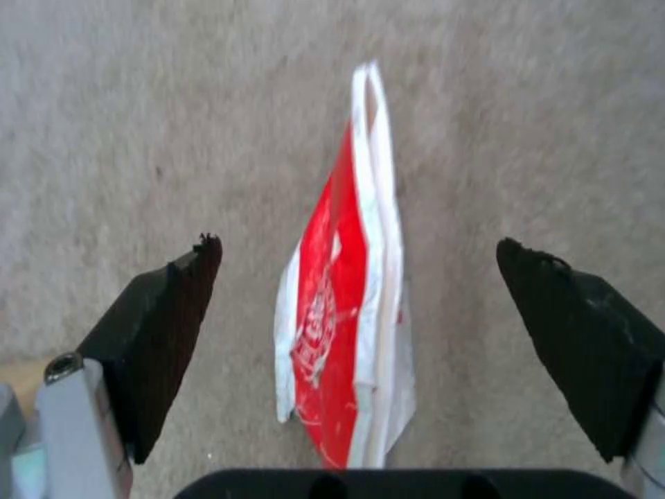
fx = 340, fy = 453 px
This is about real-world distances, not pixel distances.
Prompt: Find the distance between point [488, 410] and point [54, 208]. Reply in plain English.
Response: It comes to 32.1 centimetres.

Prompt: How far away does point [488, 410] sit from the point where this was shot? Reply in plain English.
Response: It's 19.5 centimetres away.

Prompt: Say which is more distant from the camera: point [95, 62] or point [643, 39]. Reply in plain English.
Response: Point [95, 62], it's more distant.

Prompt: Please report the distance between the lens and point [194, 372]. Reply in plain English.
Response: About 21.7 centimetres from the camera.

